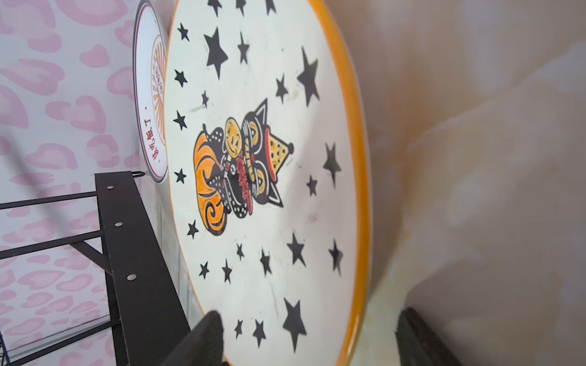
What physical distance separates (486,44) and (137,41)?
379mm

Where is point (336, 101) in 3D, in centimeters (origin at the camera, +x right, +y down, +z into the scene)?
(1.3, -2.2, 7.7)

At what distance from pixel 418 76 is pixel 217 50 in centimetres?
13.2

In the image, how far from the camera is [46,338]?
83.0 centimetres

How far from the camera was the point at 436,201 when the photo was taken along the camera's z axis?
0.08 meters

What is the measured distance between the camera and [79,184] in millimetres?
547

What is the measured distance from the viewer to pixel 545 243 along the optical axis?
6.2 centimetres

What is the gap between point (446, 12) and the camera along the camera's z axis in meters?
0.07

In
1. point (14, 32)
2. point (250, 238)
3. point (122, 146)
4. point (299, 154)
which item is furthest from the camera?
point (122, 146)

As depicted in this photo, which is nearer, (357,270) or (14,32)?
(357,270)

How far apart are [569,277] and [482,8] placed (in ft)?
0.22

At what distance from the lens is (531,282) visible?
0.214 ft

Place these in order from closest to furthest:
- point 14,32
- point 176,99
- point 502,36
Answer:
point 502,36 < point 176,99 < point 14,32

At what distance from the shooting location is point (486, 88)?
0.222 ft

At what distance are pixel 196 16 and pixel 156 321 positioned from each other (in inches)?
9.68

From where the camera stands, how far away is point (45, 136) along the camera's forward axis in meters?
0.46

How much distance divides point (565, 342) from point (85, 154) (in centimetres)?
63.7

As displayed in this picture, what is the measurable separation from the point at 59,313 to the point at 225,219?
2.925ft

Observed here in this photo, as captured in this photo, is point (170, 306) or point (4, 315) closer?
point (170, 306)

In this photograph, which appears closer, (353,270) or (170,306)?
(353,270)

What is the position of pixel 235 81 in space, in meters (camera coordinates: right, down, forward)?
(-0.034, -0.056, 0.159)

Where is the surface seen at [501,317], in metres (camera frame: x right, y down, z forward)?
(0.058, 0.035, 0.072)

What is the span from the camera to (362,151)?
7.0cm
